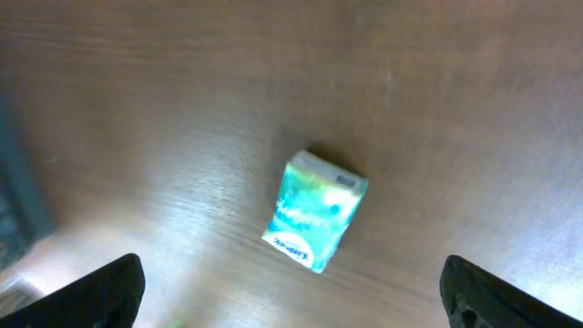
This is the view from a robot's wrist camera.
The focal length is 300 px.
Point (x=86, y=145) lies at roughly 334 millimetres from the camera.
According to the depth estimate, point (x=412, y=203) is 189 millimetres from the camera.
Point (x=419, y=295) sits 211 millimetres from the camera.
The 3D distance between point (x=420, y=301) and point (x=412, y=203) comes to 79 millimetres.
